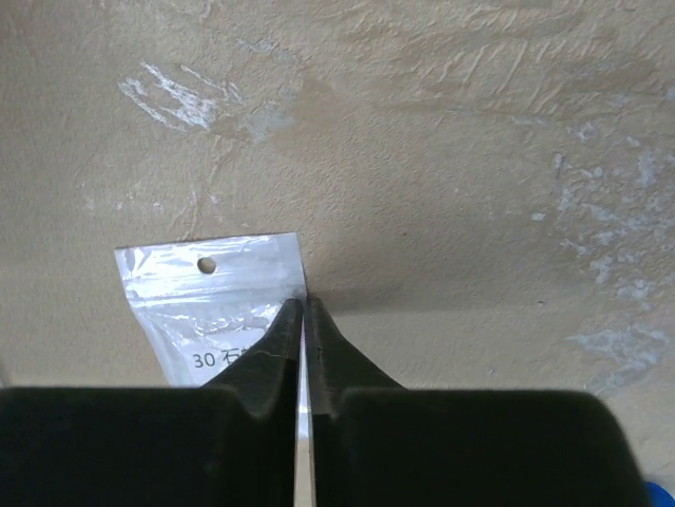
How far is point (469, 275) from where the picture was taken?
About 14.2 cm from the camera.
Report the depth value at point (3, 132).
Depth: 12.2 cm.
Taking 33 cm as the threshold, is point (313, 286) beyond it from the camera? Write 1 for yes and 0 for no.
0
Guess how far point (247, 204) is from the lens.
Somewhere near 13.2 cm.
